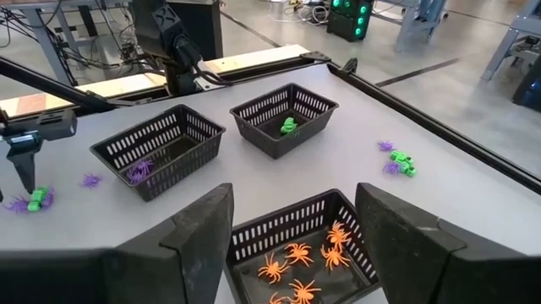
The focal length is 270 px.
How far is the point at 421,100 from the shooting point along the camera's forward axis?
2.33 meters

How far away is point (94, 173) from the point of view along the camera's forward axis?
40.8 cm

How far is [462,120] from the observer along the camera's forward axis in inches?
83.62

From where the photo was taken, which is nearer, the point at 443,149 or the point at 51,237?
the point at 51,237

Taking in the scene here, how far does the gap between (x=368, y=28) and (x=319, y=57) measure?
3.61 m

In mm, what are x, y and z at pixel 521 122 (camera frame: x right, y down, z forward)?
(1973, -207, 2115)

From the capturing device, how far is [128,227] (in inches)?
13.41

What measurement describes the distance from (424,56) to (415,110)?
10.186 ft

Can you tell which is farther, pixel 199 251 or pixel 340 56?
pixel 340 56

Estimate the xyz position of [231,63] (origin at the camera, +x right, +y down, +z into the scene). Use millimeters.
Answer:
(-100, -225, 716)

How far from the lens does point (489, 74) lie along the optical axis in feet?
8.94

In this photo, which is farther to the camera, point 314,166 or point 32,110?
point 32,110

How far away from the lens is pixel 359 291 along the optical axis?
24.8 cm

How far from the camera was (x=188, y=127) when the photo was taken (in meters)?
0.48

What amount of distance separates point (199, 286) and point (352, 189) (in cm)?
36.0

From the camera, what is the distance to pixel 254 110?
19.26 inches

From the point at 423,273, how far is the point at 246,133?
1.349ft

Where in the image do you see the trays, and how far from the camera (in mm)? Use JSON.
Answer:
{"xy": [161, 148], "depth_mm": 453}
